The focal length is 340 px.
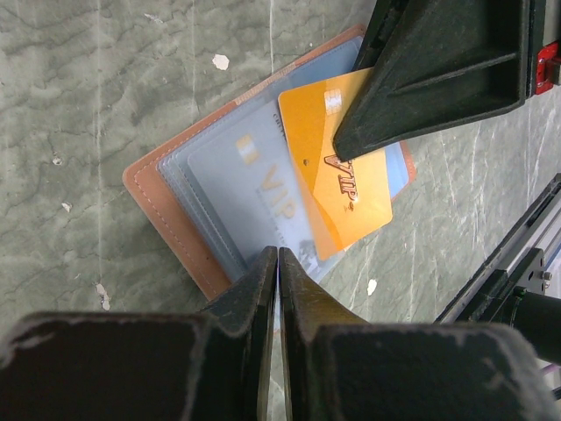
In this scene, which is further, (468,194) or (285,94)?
(468,194)

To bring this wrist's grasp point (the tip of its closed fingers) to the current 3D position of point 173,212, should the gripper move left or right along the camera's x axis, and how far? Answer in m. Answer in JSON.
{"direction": "left", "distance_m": 0.042}

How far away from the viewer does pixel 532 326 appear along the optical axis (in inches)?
12.63

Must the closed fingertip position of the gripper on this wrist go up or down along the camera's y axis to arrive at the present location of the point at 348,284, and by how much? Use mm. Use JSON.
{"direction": "down", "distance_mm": 25}

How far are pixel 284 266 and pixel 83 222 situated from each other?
0.07 metres

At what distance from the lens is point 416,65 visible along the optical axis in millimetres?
144

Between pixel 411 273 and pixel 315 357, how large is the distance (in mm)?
237

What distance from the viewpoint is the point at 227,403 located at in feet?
0.14

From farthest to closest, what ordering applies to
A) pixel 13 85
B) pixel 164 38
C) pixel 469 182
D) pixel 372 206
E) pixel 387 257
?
pixel 469 182, pixel 387 257, pixel 372 206, pixel 164 38, pixel 13 85

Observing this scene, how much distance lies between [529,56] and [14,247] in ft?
0.65

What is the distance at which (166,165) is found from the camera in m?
0.12

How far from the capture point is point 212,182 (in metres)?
0.13

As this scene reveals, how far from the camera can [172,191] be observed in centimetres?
12.9

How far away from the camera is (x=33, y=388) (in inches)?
1.18

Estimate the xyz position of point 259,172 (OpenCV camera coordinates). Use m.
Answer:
(-0.008, -0.017, 0.146)

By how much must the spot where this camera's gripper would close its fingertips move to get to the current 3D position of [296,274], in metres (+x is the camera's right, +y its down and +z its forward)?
(0.004, 0.001, -0.042)

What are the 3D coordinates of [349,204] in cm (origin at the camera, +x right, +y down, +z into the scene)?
(3.6, -0.4, 17.7)

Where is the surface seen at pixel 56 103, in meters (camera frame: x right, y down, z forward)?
(-0.074, -0.036, 0.112)

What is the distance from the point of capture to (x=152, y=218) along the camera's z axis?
0.426ft

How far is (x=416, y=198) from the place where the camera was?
0.25m

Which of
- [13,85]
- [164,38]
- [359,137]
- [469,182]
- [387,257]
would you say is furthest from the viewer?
[469,182]

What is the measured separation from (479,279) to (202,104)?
1.043 feet

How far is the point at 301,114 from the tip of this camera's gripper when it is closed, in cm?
6.3

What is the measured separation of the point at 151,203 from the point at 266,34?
3.75 inches

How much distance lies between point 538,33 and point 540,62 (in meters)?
0.01

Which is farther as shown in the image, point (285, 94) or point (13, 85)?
point (285, 94)

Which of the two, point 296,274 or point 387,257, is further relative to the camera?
point 387,257
